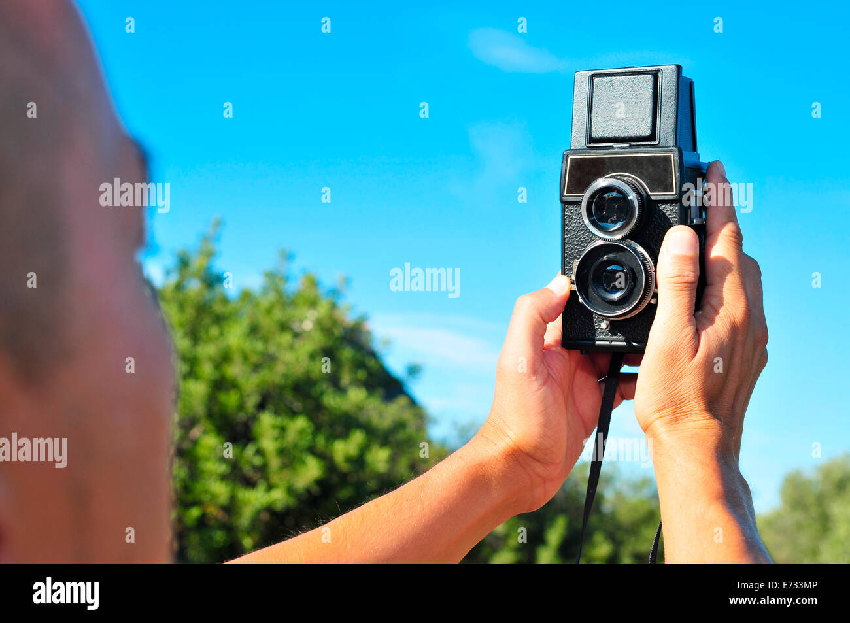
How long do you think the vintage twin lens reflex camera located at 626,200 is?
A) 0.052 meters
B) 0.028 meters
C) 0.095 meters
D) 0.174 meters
D)
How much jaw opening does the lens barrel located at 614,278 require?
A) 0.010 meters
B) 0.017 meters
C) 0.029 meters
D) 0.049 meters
D)
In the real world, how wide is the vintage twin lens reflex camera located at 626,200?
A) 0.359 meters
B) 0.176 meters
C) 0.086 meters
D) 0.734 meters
C)
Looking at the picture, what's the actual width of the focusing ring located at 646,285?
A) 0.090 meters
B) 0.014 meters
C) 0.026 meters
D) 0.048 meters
D)
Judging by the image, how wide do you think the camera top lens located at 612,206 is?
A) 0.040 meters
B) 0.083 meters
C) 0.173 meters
A)
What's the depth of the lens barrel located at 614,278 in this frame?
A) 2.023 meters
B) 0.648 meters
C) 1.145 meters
B)
